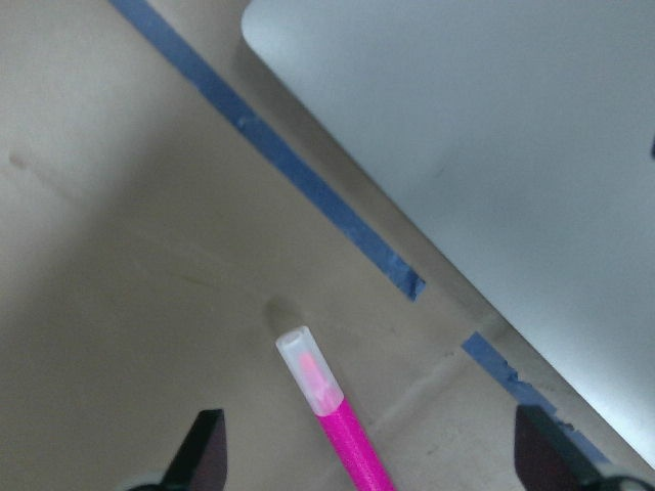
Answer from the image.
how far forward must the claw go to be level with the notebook 4.1 cm.
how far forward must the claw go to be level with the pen 4.2 cm.
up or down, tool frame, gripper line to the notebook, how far Up: 9.1 cm.
